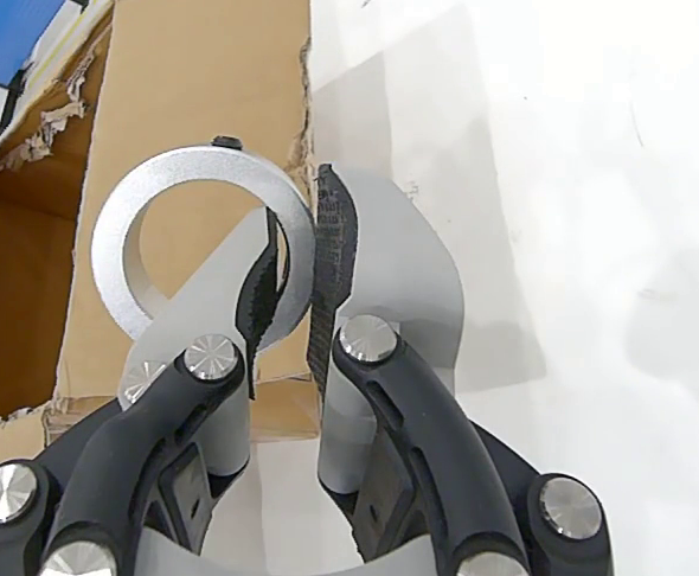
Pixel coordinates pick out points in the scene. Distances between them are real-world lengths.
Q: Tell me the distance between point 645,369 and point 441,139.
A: 0.162 meters
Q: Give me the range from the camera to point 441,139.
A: 0.324 meters
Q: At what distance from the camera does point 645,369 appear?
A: 0.231 meters
